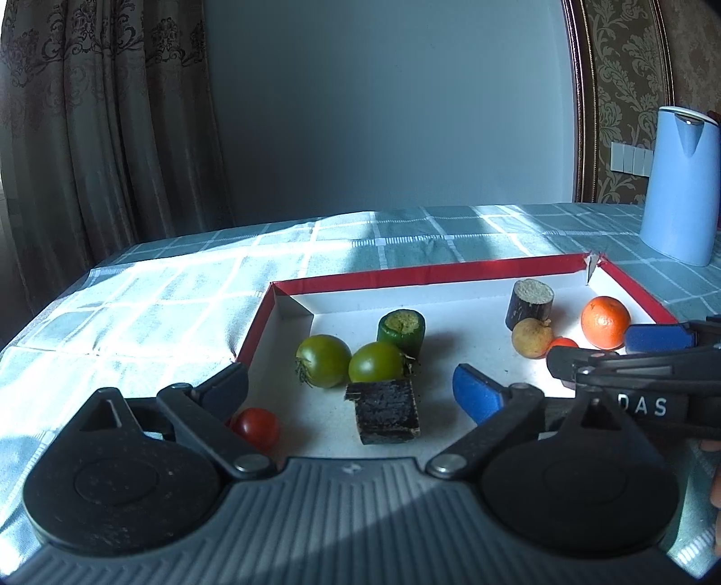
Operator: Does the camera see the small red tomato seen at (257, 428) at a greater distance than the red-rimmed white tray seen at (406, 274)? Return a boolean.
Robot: False
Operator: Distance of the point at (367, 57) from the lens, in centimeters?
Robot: 88.2 cm.
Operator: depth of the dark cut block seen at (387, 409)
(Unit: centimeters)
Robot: 15.2 cm.
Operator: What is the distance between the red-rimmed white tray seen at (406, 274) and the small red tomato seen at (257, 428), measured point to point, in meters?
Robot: 0.180 m.
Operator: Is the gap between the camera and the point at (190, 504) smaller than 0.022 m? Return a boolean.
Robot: False
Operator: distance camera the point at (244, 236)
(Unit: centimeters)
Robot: 52.1 cm.
